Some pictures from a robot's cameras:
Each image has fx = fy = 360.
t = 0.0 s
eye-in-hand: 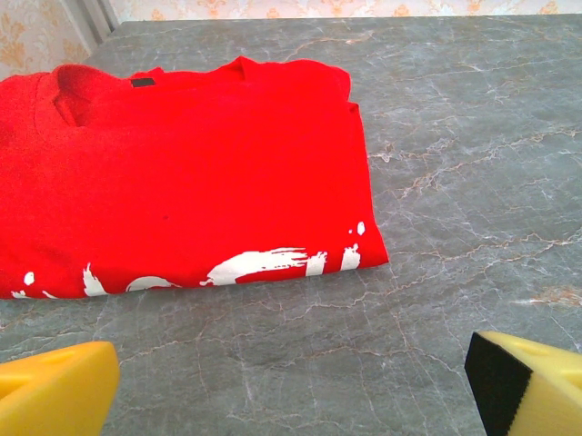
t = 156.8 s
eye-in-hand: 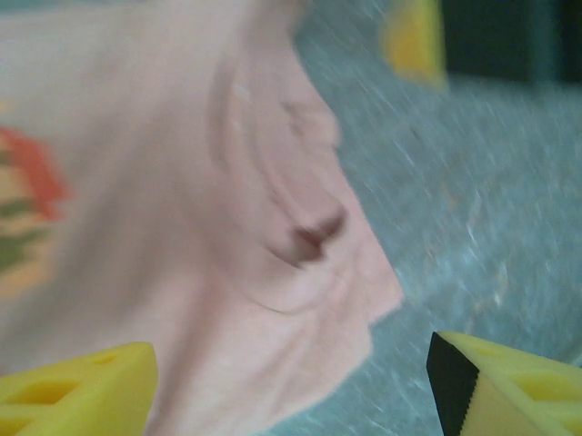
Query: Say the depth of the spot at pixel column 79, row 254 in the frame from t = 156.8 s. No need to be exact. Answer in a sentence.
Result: I'd estimate 0.15 m.
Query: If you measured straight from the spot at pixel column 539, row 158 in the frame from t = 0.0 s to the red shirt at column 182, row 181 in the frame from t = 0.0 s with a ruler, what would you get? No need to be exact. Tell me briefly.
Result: About 0.22 m, straight-line.
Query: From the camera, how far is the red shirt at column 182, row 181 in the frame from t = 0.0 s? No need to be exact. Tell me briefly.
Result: 0.18 m, roughly.
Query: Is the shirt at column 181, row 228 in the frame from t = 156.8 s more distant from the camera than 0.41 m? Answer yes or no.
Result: no
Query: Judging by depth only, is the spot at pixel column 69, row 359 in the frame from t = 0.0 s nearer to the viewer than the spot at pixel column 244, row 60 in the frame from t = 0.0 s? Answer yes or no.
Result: yes
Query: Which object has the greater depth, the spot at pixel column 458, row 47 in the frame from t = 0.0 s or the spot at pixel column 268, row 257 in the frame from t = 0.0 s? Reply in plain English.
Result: The spot at pixel column 458, row 47 in the frame from t = 0.0 s, I'd say.
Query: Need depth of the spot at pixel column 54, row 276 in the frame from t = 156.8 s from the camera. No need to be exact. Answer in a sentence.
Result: The depth is 0.15 m.
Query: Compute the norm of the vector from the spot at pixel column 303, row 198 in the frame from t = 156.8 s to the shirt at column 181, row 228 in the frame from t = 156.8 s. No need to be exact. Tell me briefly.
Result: Roughly 0.08 m in a straight line.
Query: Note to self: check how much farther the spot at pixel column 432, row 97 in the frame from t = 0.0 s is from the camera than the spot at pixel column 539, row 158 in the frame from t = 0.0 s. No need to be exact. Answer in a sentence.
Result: The spot at pixel column 432, row 97 in the frame from t = 0.0 s is 0.05 m farther back.
